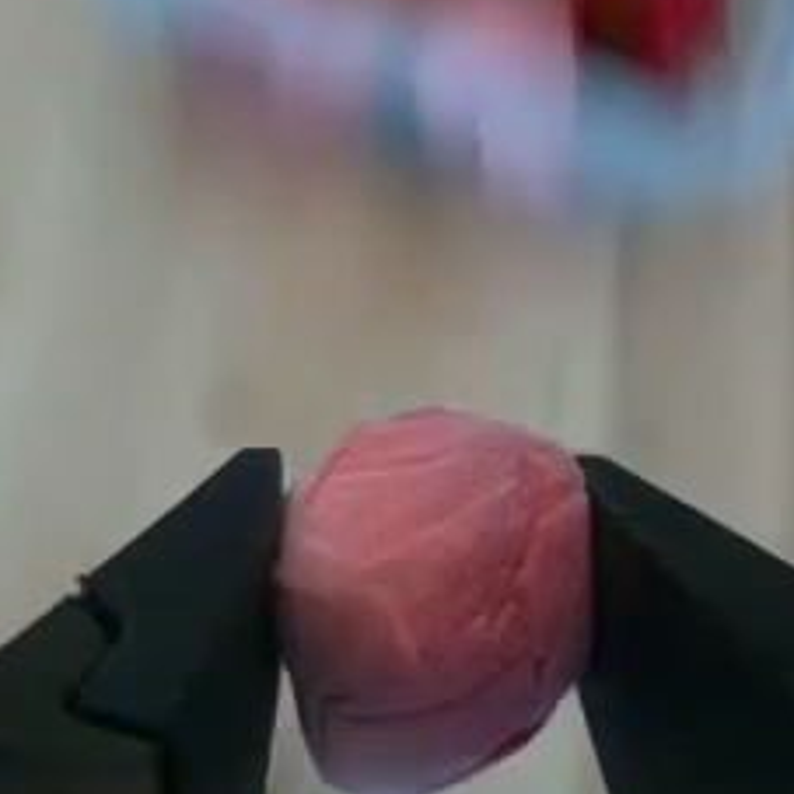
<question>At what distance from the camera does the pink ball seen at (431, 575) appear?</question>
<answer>~85 mm</answer>
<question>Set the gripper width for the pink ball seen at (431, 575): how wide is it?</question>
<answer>~25 mm</answer>
